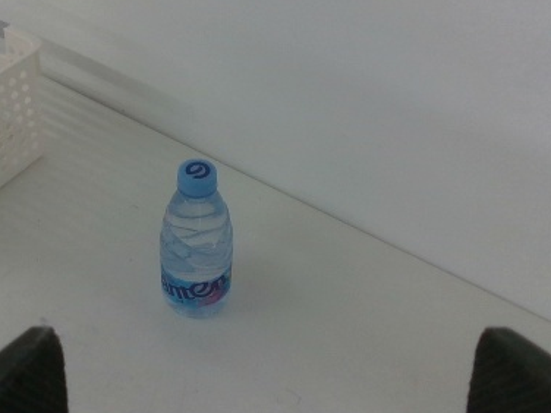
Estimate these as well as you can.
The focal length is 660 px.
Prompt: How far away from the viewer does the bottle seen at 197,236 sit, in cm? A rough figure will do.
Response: 54

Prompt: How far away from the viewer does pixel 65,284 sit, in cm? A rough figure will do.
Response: 63

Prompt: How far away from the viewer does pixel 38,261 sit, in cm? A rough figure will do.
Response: 64

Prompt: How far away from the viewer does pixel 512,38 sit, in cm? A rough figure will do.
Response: 52

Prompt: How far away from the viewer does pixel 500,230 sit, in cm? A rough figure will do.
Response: 63

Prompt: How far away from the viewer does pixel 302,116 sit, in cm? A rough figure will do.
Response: 67

